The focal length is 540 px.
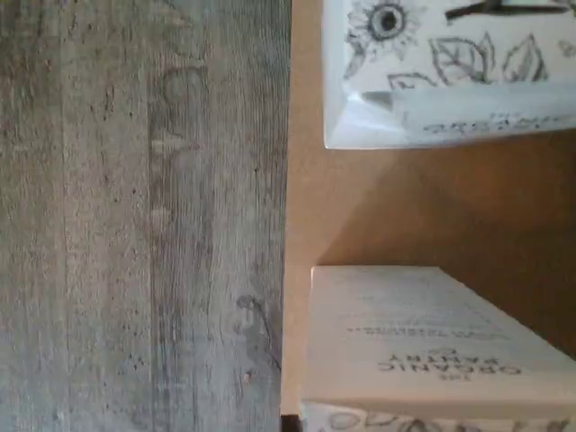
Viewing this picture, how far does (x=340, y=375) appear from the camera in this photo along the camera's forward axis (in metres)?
0.113

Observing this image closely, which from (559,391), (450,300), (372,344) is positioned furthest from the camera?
(450,300)

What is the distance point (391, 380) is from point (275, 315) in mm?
255

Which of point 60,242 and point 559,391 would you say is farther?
point 60,242

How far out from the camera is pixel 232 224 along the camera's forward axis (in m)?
0.355

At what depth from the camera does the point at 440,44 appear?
0.305ft

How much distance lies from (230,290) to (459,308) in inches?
8.08

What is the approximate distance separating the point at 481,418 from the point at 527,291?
20.3cm

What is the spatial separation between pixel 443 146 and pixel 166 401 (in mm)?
244

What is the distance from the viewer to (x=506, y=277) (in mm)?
279

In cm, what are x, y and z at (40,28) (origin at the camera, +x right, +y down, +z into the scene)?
(-16.1, -12.5, 34.5)

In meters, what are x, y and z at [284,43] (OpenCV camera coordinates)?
(-0.007, -0.115, 0.345)

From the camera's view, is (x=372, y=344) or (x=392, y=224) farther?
(x=392, y=224)

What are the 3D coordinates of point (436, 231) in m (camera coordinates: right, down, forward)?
(0.073, 0.003, 0.280)

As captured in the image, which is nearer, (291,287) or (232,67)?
(291,287)

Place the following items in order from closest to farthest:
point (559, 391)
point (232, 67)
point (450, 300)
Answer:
point (559, 391) → point (450, 300) → point (232, 67)

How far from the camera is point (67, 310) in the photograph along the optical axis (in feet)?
1.186

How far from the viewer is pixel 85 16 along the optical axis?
13.54 inches

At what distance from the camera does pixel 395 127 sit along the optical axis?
11.7cm

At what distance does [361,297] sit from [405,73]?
0.114 metres

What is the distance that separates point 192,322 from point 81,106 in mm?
156

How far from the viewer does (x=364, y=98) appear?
0.099 m

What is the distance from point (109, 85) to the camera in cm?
34.8
